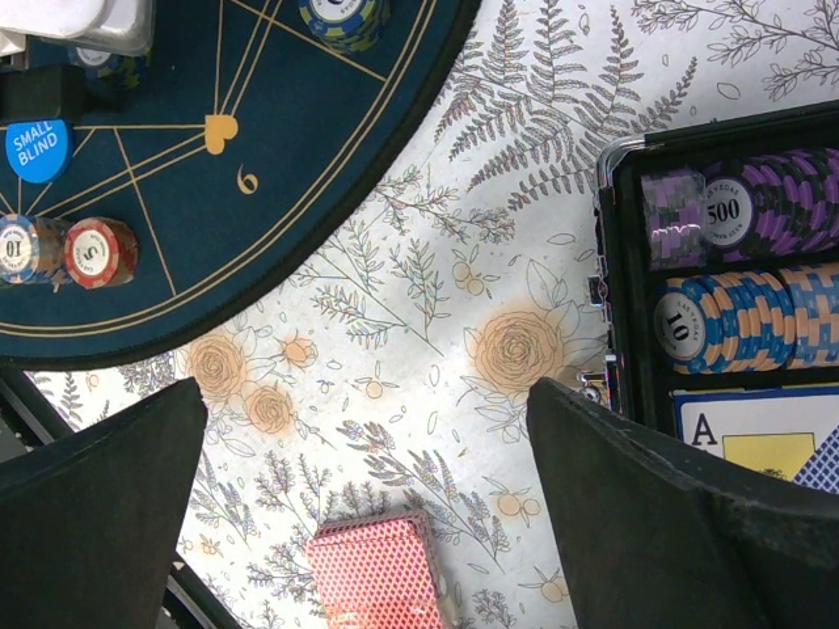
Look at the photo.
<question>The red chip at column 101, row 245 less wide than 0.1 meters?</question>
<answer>Yes</answer>
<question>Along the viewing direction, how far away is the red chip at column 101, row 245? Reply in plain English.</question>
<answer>From where the picture was taken, the red chip at column 101, row 245 is about 0.326 meters away.</answer>
